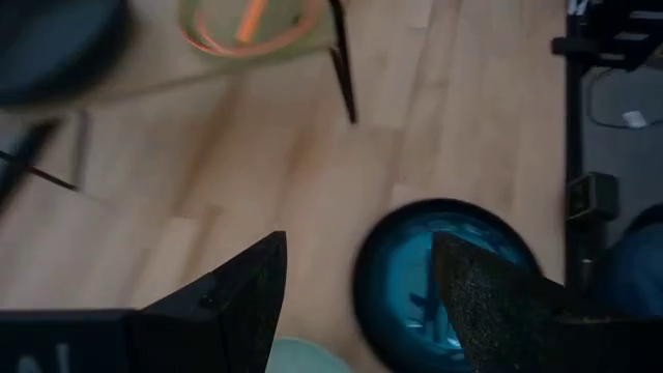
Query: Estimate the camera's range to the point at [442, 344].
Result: 339 millimetres.
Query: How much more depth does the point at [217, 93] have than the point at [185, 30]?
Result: 172 millimetres.
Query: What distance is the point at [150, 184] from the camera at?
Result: 451 millimetres.
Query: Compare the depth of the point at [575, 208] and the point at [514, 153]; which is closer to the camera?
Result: The point at [575, 208].
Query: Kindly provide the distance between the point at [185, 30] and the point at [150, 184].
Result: 219 millimetres.
